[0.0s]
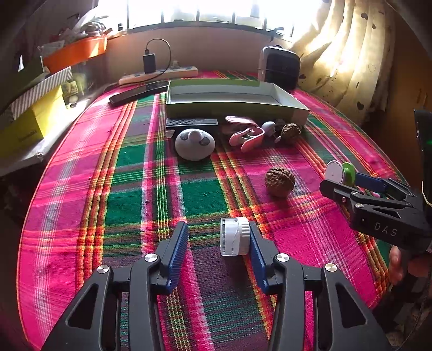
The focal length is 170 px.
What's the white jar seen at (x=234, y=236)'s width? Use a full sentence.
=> To fit around the white jar seen at (x=234, y=236), the fingers should spread 1.9 cm.
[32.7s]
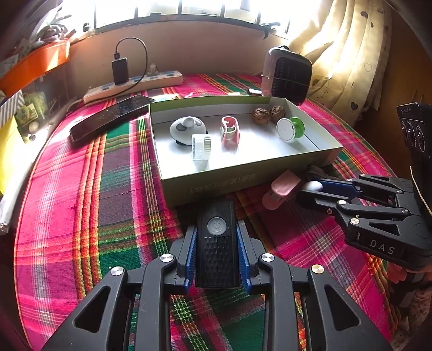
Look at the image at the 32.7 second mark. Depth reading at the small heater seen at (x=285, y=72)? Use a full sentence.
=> The distance from the camera to the small heater seen at (x=285, y=72) comes out to 26.9 cm.
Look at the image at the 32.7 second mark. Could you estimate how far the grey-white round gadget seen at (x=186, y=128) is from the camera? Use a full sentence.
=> The camera sees the grey-white round gadget seen at (x=186, y=128) at a depth of 18.5 cm.
